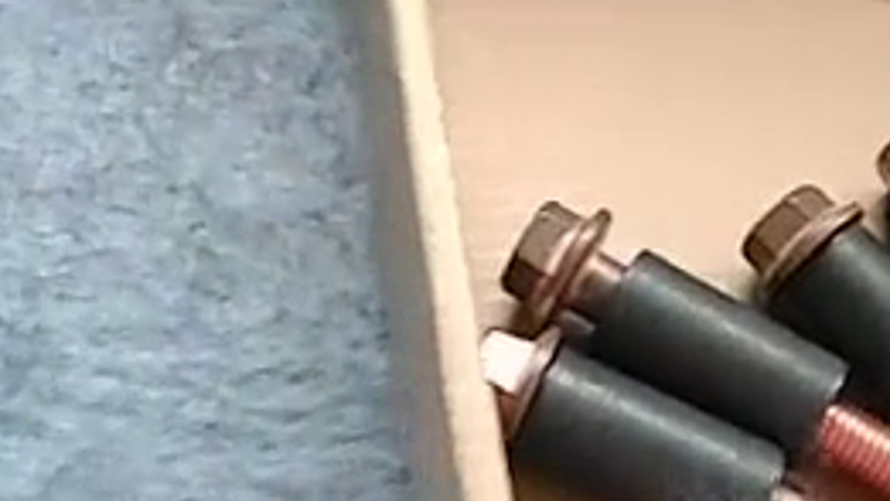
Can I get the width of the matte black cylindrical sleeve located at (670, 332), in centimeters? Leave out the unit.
1.5
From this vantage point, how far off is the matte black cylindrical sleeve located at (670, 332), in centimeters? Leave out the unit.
21.2
